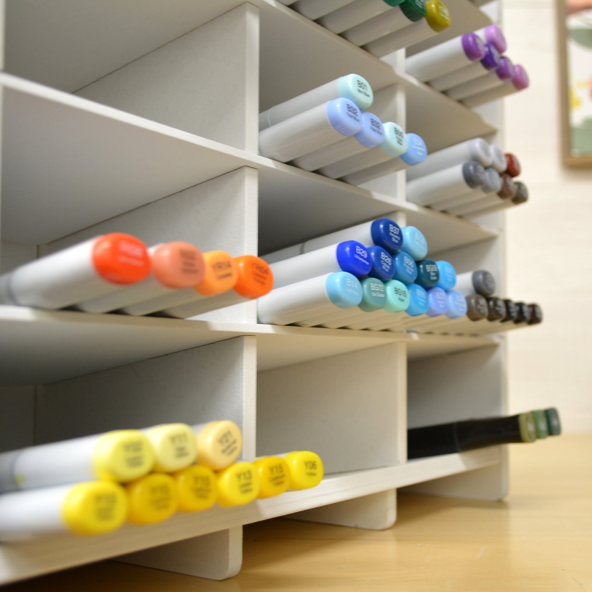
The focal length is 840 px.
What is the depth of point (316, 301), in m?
0.309
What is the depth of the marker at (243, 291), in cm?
27.3
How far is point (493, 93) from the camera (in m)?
0.450
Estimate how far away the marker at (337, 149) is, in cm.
32.7
